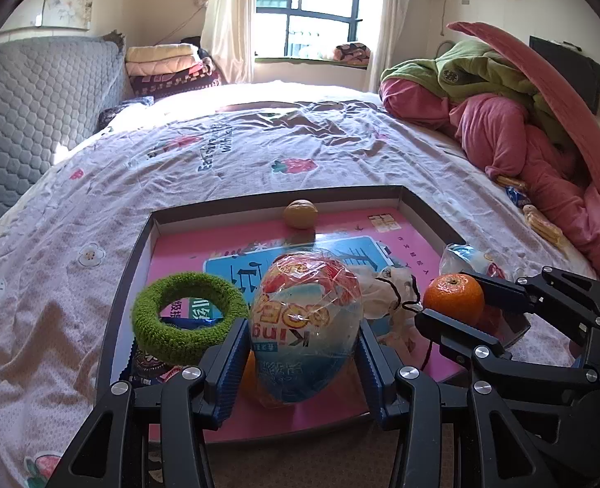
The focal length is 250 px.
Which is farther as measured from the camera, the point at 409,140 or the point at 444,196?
the point at 409,140

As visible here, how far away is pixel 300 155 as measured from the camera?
0.432 meters

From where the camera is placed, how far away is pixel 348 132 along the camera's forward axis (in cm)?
56.3

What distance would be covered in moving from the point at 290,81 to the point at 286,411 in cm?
292.0

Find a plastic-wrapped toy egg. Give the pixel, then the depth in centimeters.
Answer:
(307, 326), 9.4 centimeters

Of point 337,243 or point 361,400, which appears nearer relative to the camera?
point 361,400

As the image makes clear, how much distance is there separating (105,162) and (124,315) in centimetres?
44.0

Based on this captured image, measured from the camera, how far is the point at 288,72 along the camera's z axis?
2298 millimetres

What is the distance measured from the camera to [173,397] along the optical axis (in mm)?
60

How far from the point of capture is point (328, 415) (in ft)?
0.411

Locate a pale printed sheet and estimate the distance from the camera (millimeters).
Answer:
[266,148], 444 millimeters

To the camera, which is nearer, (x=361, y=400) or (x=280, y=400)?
(x=280, y=400)

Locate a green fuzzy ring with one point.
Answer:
(187, 317)

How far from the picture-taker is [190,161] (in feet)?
1.311

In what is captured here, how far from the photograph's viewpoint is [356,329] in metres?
0.104

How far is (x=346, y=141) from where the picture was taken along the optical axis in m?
0.508

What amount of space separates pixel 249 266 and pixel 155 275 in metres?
0.094

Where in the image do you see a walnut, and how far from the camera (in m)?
[300,214], 0.257 m

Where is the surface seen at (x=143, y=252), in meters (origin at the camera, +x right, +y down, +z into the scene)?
(-0.152, 0.006, 0.214)

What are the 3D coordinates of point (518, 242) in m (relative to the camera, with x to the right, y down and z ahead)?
(0.328, -0.008, 0.278)

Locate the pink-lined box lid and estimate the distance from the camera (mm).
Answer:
(426, 217), 264 mm

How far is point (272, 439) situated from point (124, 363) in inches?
4.70
